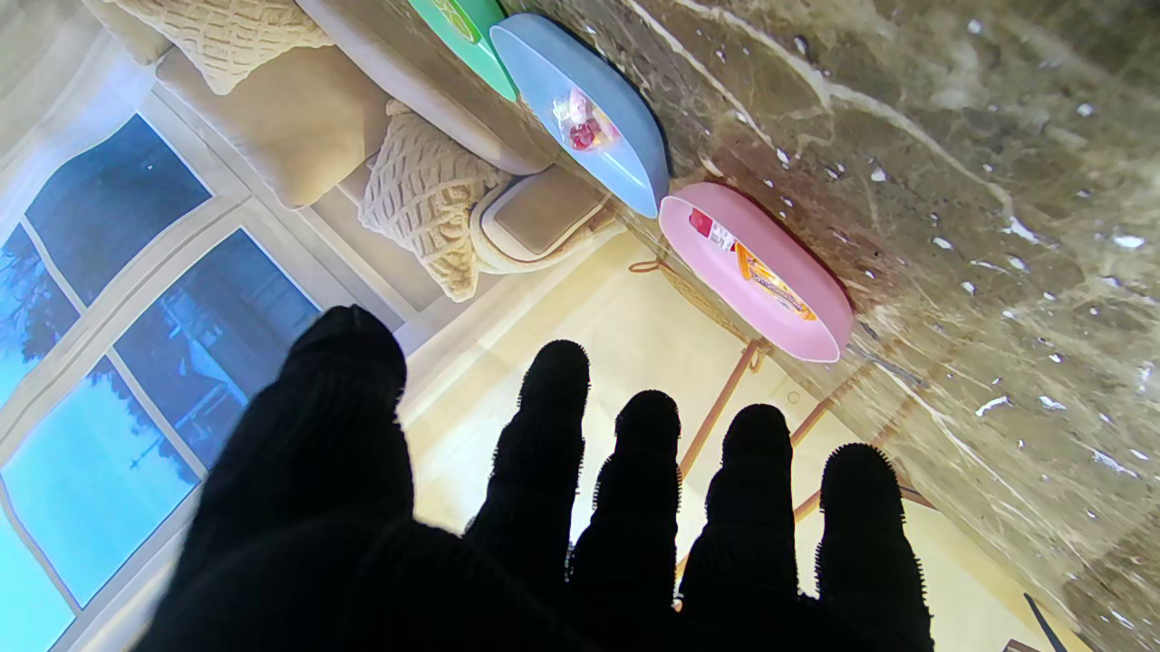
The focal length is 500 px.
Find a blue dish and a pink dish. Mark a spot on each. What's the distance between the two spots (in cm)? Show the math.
Blue dish: at (554, 66), depth ≈ 25.0 cm
Pink dish: at (811, 340), depth ≈ 30.8 cm
Offset across the image ≈ 20.9 cm
Depth offset = 30.8 - 25.0 = 5.8 cm
Straight-line distance = sqrt(offset across the image^2 + depth offset^2) = sqrt(20.9^2 + 5.8^2) = 21.7 cm
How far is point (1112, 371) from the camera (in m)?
0.146
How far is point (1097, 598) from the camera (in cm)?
31.2
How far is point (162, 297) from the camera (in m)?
0.580
